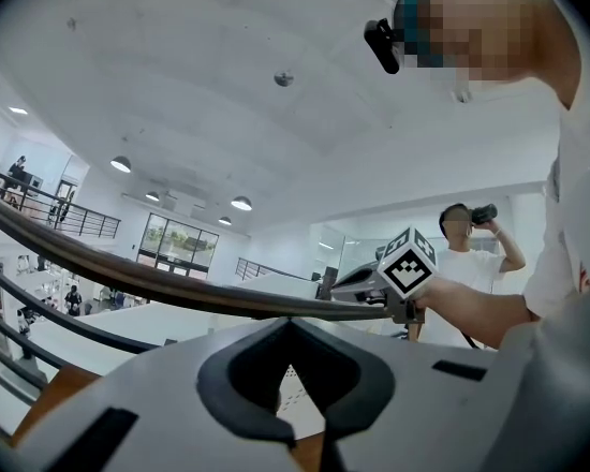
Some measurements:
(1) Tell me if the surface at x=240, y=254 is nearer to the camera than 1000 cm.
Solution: yes
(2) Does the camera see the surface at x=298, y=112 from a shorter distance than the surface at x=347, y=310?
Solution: no
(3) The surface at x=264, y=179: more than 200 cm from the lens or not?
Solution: yes
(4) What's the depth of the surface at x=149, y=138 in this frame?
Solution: 320 cm
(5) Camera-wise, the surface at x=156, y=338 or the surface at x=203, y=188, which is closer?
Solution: the surface at x=156, y=338
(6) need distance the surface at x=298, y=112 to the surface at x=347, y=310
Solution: 315 cm
